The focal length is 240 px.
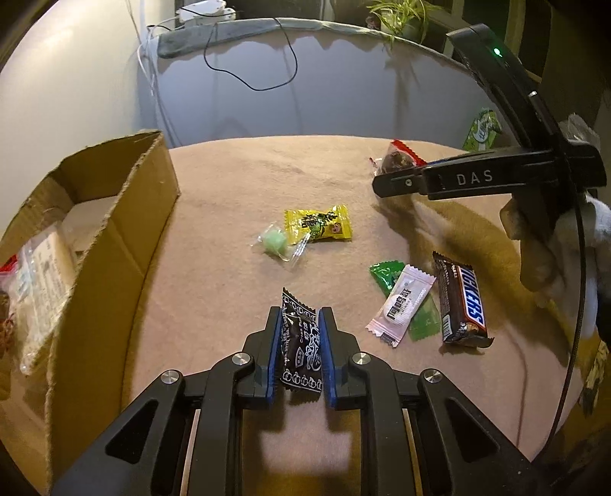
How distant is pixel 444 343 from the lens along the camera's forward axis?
0.398 feet

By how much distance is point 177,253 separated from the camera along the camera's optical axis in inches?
5.97

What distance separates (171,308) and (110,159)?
0.164 m

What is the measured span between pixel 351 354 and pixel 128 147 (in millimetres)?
229

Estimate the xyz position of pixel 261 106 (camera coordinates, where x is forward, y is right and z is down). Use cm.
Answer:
(56.4, -11.2, -41.4)

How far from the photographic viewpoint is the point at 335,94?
0.565 metres

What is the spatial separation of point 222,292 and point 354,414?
0.339 feet

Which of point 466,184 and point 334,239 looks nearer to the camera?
point 466,184

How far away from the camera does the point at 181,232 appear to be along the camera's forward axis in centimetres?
16.3

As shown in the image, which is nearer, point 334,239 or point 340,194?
point 334,239

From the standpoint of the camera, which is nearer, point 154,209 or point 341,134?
point 154,209

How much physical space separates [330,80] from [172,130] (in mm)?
483

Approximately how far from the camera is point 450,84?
1.725 ft

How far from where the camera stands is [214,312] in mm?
128

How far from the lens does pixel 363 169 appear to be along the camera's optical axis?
230 mm

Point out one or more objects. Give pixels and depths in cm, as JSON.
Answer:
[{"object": "peach-coloured felt cloth", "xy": [237, 183], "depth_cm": 20.1}, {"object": "green wrapper", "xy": [386, 277], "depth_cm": 14.6}, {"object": "open brown corrugated cardboard box", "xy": [115, 237], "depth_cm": 9.5}, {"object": "yellow crinkled candy packet", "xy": [319, 225], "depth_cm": 16.5}, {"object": "black printed snack packet", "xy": [300, 343], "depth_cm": 9.8}, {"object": "pale pink sachet", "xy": [401, 305], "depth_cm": 12.6}]

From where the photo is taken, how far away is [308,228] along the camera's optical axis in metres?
0.165

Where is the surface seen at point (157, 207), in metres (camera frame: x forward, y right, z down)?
(0.147, -0.106, -0.033)
